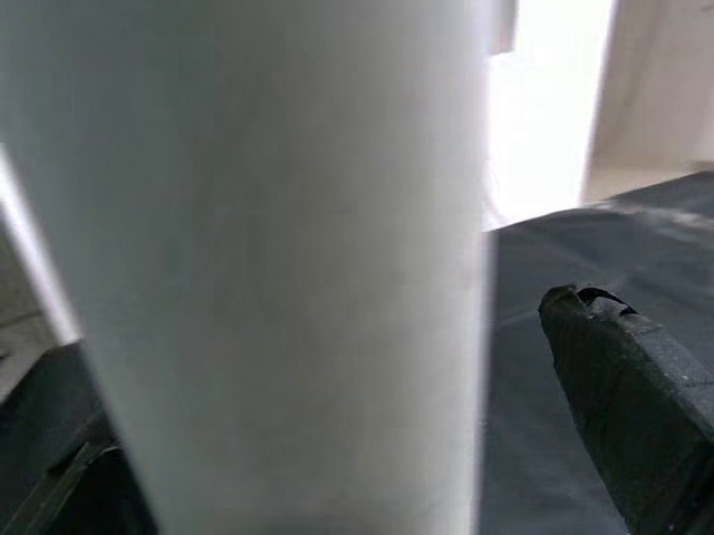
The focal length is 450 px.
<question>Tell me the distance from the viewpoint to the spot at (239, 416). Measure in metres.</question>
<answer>0.047m</answer>
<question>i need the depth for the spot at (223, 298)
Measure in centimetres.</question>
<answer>4.2cm</answer>
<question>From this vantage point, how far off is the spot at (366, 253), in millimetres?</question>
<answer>42mm</answer>
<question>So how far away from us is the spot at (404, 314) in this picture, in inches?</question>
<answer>1.8in</answer>
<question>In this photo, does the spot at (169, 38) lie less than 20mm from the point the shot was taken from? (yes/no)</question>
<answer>No</answer>
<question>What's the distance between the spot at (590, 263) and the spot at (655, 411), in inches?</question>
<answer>16.5in</answer>
